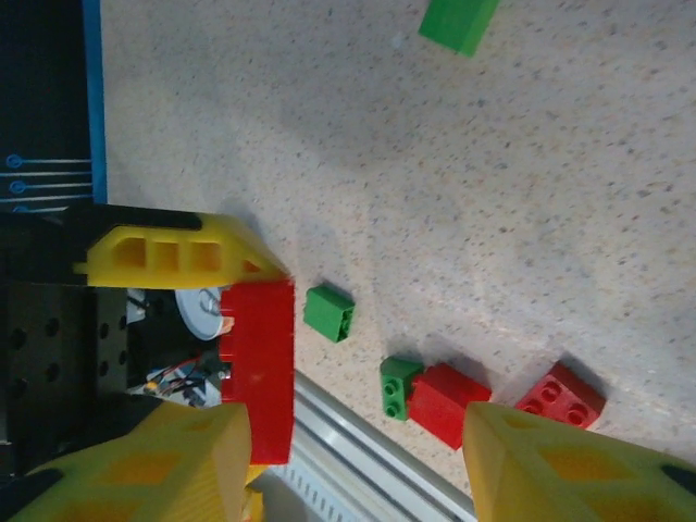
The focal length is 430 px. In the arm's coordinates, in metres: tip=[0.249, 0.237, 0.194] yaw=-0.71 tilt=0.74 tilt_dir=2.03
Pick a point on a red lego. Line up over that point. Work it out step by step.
Red lego: at (438, 401)
Spot straight below the gripper: (570, 276)
Offset right in the picture ~ -0.062 m
Offset up in the picture ~ -0.083 m
Picture right, in the arm's axes = (cos(yaw), sin(yaw)) = (cos(-0.71), sin(-0.71)) = (0.758, -0.652)
Picture up, in the arm's axes = (-sin(yaw), cos(yaw)) = (0.652, 0.758)
Move = offset right * picture right + offset up * picture up = -0.062 * (0.758, -0.652) + (-0.083) * (0.652, 0.758) = (-0.101, -0.022) m
Target = tip + move = (0.249, 0.237) + (-0.101, -0.022) = (0.148, 0.215) m
Length of the move = sqrt((-0.101)**2 + (-0.022)**2) = 0.103 m
Lined up before moving (within 0.02 m)? 0.103 >= 0.02, so no
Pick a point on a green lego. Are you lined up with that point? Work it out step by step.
Green lego: at (455, 24)
Spot straight below the gripper: (570, 276)
Offset right in the picture ~ -0.064 m
Offset up in the picture ~ 0.135 m
Picture right, in the arm's axes = (cos(yaw), sin(yaw)) = (cos(-0.71), sin(-0.71)) = (0.758, -0.652)
Picture up, in the arm's axes = (-sin(yaw), cos(yaw)) = (0.652, 0.758)
Move = offset right * picture right + offset up * picture up = -0.064 * (0.758, -0.652) + 0.135 * (0.652, 0.758) = (0.040, 0.144) m
Target = tip + move = (0.249, 0.237) + (0.040, 0.144) = (0.289, 0.381) m
Length of the move = sqrt(0.040**2 + 0.144**2) = 0.149 m
Lined up (within 0.02 m)? 0.149 >= 0.02, so no
